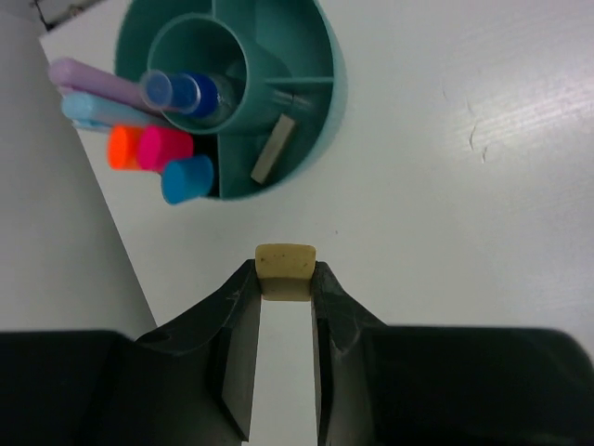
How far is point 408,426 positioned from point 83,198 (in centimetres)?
49.7

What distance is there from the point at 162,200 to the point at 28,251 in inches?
6.19

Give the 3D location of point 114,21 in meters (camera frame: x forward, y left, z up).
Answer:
(0.336, 0.165, 0.180)

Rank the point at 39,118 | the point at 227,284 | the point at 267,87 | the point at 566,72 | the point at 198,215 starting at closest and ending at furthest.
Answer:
the point at 227,284
the point at 267,87
the point at 566,72
the point at 198,215
the point at 39,118

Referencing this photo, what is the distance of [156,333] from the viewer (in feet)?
0.25

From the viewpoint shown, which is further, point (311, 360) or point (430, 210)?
point (311, 360)

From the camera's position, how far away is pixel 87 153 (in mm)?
375

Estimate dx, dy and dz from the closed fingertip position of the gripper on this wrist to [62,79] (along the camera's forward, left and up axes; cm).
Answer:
(4.0, 11.5, 8.8)

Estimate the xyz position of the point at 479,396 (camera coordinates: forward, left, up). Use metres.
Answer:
(0.030, -0.016, -0.015)

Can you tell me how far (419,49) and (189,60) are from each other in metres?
0.17

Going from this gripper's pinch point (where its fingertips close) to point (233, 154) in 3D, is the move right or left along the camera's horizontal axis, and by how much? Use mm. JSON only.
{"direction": "left", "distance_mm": 38}

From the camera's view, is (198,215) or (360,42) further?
(198,215)

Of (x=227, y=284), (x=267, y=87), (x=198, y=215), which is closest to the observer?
(x=227, y=284)

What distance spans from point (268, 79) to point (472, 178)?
0.580 ft

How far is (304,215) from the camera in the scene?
32.9 centimetres

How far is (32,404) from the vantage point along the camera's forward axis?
0.03m

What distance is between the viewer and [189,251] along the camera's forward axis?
368 mm

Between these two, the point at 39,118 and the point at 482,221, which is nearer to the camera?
the point at 482,221

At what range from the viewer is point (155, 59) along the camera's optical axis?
22.2 centimetres

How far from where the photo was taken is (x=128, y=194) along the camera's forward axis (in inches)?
14.71

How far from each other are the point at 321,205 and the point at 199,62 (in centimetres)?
15.0

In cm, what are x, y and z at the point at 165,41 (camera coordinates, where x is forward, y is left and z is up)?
(21.7, 7.7, 10.5)

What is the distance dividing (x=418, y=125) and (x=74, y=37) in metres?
0.33

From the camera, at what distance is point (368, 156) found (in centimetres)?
30.4

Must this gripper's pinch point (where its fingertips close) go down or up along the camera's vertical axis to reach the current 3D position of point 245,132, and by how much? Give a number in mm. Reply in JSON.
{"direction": "up", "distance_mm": 79}

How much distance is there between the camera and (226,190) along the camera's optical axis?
9.86 inches

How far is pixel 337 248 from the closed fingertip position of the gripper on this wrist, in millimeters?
184
